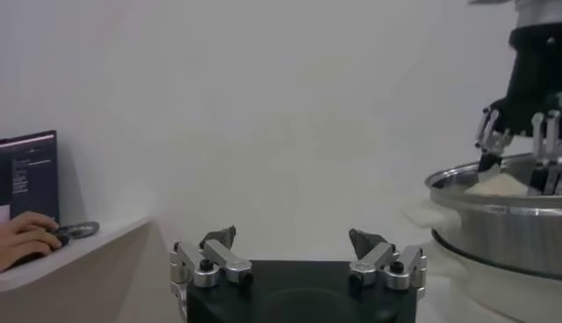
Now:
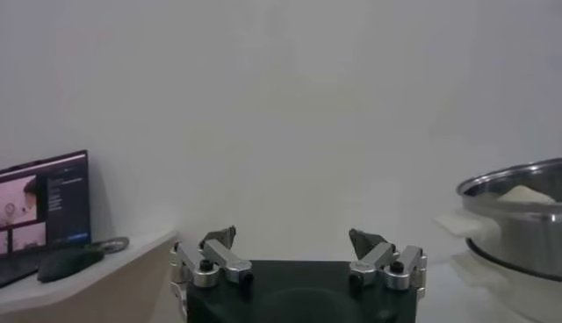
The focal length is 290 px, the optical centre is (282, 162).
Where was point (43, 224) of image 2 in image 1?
[7, 206]
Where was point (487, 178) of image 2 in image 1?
[455, 171]
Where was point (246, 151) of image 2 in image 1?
[223, 137]
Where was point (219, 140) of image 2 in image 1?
[196, 126]
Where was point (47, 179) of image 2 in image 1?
[12, 160]
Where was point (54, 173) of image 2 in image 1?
[19, 153]
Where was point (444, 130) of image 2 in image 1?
[420, 124]
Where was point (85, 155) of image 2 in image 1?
[54, 136]
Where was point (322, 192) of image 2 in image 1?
[299, 181]
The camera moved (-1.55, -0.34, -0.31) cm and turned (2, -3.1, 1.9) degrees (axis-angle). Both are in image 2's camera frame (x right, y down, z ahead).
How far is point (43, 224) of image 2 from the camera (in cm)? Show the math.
Match in image 1: (7, 206)
Lens distortion: small
Without the rotation = (7, 206) rotated by (-2, 3.1, -1.9) degrees = (35, 223)
Parallax in x = 35 - 43 = -8 px, too small to triangulate
Estimated depth ≈ 71.9 cm
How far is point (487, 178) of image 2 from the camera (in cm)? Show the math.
Match in image 1: (455, 171)
Lens distortion: small
Without the rotation = (455, 171) rotated by (-2, 3.1, -1.9) degrees = (478, 175)
Parallax in x = 478 - 487 = -9 px, too small to triangulate
Estimated depth ≈ 43.1 cm
